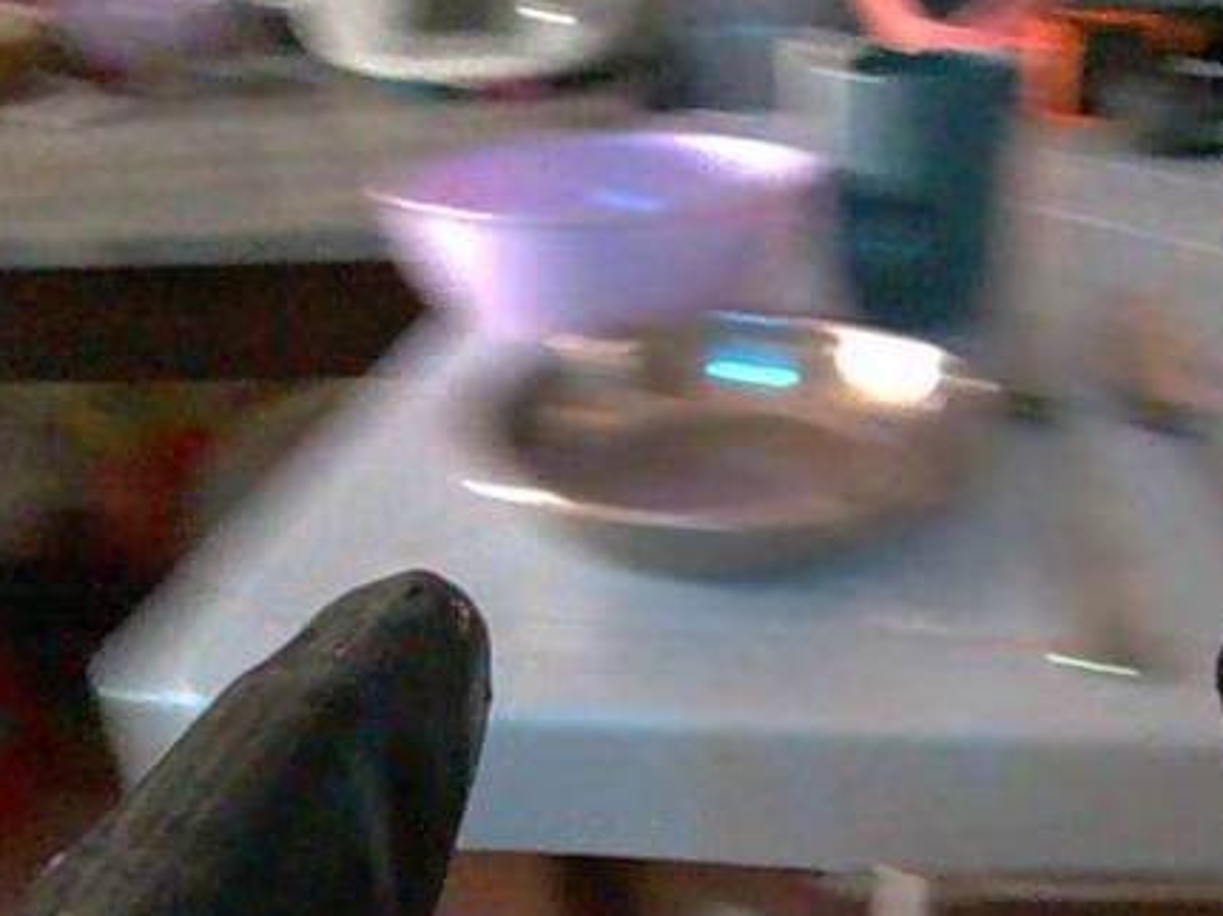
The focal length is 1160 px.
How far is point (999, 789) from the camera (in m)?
0.250
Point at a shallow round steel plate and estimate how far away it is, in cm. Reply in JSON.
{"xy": [729, 442], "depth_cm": 33.8}
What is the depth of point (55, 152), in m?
0.801
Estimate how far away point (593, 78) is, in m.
0.963
